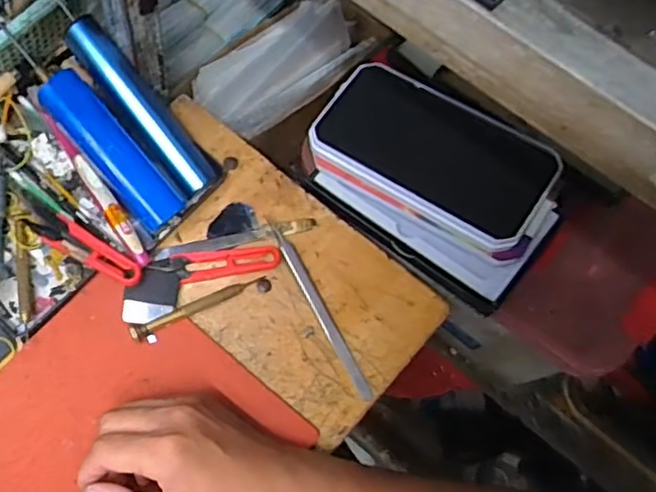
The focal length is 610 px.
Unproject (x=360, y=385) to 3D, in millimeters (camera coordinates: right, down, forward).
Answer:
(21, 103, 446)

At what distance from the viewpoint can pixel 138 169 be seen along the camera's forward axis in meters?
0.439

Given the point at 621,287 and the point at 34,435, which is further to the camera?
the point at 621,287

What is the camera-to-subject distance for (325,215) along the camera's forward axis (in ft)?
1.622

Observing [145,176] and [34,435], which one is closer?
[34,435]

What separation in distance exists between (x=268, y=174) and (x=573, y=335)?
0.272 m

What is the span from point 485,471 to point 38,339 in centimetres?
75.1

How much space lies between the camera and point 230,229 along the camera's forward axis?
0.476 meters

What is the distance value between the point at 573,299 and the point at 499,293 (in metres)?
0.090

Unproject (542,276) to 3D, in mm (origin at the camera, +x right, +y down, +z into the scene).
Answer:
(166, 28, 529)

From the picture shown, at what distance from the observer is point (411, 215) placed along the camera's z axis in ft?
1.595

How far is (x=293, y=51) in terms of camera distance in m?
0.617

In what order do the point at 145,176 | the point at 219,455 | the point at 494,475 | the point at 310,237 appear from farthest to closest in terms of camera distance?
1. the point at 494,475
2. the point at 310,237
3. the point at 145,176
4. the point at 219,455

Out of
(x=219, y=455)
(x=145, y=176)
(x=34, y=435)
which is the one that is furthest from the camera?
(x=145, y=176)

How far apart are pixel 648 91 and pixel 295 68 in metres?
0.404

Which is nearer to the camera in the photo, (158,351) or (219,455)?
(219,455)

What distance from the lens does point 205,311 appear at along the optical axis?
44.7cm

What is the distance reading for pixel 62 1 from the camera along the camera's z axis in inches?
17.55

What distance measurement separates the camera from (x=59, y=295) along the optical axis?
0.430 metres

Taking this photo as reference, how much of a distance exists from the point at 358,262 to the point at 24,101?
0.990 ft

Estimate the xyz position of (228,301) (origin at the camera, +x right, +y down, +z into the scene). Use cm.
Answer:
(-7.8, 4.3, 45.5)

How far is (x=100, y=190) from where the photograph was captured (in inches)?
17.49

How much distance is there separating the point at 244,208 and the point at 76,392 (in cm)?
19.2
